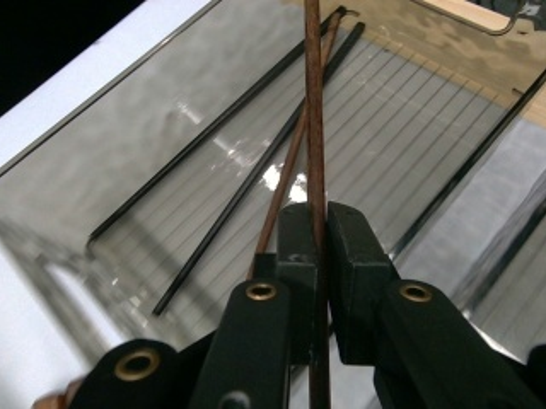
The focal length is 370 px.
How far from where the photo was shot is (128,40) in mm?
309

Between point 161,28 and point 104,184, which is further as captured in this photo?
point 161,28

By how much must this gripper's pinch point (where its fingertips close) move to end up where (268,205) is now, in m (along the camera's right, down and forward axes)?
(-0.013, -0.006, 0.111)

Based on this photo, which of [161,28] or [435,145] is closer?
[435,145]

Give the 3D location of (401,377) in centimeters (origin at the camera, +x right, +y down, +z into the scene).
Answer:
(2.0, 2.7, 5.8)

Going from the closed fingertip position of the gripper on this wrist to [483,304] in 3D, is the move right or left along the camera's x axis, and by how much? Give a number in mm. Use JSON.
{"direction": "right", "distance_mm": 94}

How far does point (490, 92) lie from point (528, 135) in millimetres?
36

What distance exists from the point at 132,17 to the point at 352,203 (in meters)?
0.254

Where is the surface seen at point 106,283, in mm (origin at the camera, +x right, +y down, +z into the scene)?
(-97, 46, 217)

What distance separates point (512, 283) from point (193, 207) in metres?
0.181

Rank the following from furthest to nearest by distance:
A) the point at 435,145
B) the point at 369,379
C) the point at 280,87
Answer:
the point at 280,87 → the point at 435,145 → the point at 369,379

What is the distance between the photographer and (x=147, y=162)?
231mm

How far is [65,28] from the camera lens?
1.072 feet

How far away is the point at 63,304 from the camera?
0.149 meters

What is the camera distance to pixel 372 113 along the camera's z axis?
239 mm

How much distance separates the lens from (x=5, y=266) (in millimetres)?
237

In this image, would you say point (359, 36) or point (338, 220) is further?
point (359, 36)

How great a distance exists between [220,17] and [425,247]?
0.559 ft

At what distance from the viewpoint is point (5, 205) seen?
0.567ft

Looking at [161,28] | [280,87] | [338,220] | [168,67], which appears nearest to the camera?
[338,220]

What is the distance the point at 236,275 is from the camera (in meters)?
0.209

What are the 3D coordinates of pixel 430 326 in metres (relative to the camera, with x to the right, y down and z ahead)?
(0.026, 0.020, 0.060)

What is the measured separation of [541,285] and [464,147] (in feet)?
0.282

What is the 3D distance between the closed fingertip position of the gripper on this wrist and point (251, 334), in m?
0.058

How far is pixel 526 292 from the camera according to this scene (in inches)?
7.10

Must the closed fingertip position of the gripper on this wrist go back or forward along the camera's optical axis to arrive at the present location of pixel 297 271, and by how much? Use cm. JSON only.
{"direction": "back", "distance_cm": 3.9}

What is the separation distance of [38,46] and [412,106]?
31.3 centimetres
